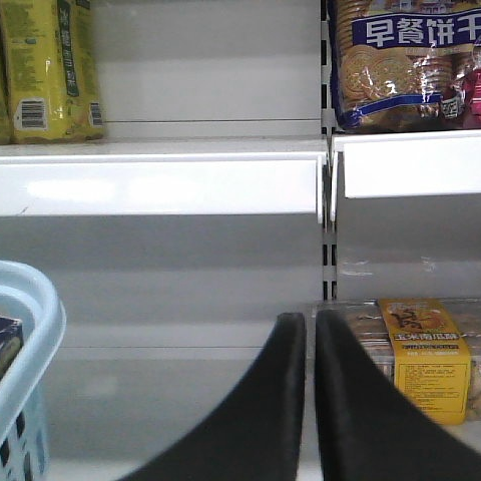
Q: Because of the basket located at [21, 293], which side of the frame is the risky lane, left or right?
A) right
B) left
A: B) left
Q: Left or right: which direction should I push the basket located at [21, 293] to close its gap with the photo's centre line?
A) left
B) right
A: B) right
